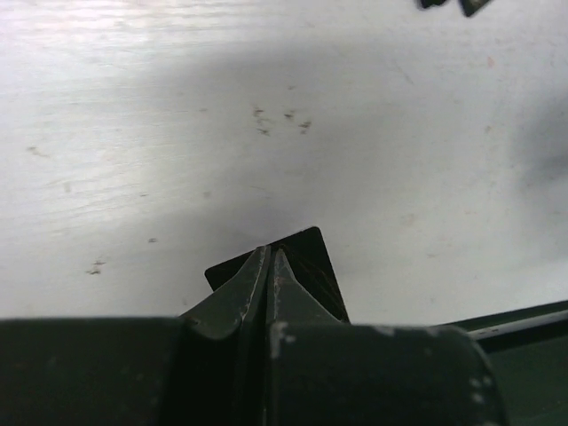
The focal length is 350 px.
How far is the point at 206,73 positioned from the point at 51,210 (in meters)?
0.08

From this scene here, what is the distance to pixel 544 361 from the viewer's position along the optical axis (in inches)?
8.70

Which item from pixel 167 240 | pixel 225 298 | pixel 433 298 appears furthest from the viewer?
pixel 433 298

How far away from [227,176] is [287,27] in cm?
5.7

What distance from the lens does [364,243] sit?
16.1 centimetres

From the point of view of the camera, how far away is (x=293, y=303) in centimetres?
8.7

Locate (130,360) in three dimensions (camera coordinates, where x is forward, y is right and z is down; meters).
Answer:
(0.031, -0.014, 0.013)

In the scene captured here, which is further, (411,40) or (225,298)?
(411,40)

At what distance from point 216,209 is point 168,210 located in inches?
0.73

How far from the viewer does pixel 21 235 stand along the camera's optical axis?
5.07 inches

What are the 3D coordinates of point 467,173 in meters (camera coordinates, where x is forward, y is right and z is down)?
(0.157, 0.084, -0.020)

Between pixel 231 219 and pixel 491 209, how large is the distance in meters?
0.12

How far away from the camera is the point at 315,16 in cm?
11.9

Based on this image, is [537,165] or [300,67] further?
[537,165]

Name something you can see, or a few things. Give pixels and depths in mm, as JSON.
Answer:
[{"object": "counter", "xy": [266, 115], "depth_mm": 130}]

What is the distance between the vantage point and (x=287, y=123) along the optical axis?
132 mm

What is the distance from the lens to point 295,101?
130mm

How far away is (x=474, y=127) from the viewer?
14.8 cm
